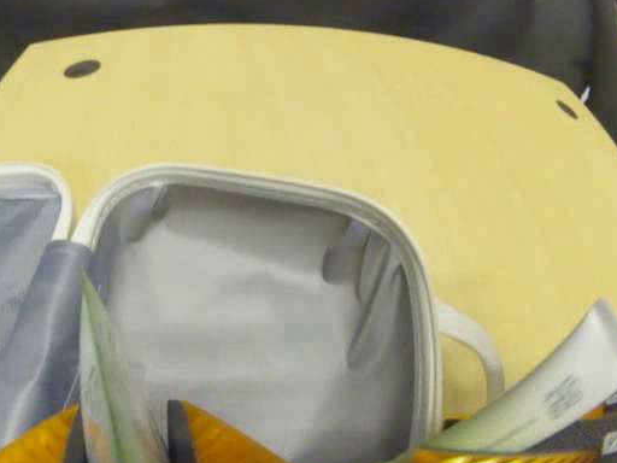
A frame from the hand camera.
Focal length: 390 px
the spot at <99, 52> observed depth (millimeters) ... 521
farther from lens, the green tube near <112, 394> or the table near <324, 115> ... table
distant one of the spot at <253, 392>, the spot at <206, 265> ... spot at <206, 265>
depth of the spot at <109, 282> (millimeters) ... 255
